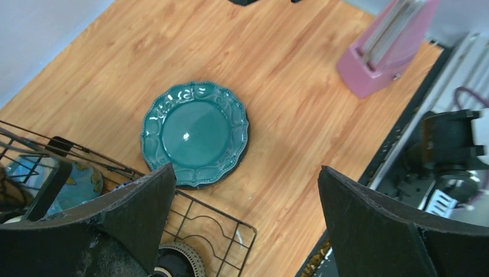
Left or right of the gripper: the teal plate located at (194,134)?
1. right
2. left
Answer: 2
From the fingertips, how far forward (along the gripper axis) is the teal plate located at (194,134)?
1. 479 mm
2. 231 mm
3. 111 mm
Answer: 2
